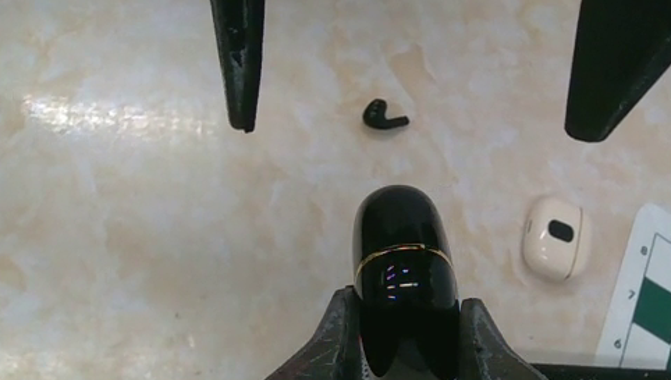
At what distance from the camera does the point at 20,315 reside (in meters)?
0.30

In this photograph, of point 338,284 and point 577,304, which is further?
point 577,304

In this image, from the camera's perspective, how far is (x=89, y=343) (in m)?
0.31

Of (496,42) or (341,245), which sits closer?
(341,245)

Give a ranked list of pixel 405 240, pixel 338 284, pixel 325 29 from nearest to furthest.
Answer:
pixel 405 240 < pixel 338 284 < pixel 325 29

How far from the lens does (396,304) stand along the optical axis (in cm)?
11.9

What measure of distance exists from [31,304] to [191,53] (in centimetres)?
15.8

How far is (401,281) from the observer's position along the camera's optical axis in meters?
0.12

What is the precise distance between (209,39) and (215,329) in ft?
0.55

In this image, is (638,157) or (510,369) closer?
(510,369)

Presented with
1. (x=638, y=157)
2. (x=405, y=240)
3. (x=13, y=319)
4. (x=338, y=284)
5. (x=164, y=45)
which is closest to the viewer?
(x=405, y=240)

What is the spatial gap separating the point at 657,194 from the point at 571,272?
12.3cm

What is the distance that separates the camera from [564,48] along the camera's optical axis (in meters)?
0.45

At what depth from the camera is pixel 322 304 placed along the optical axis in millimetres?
338

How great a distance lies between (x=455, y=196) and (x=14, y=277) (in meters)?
0.24

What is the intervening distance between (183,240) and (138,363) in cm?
6.6

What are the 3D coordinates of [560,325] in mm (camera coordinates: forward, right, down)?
(369, 146, 87)

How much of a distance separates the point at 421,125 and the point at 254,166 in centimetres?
11.1

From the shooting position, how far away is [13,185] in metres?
0.32

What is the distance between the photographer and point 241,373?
12.48 inches

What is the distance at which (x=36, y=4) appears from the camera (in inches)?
14.05

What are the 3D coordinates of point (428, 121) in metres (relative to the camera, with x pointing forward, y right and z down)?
(0.394, 0.062, -0.045)

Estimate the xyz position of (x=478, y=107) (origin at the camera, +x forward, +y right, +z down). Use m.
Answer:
(0.407, 0.098, -0.056)
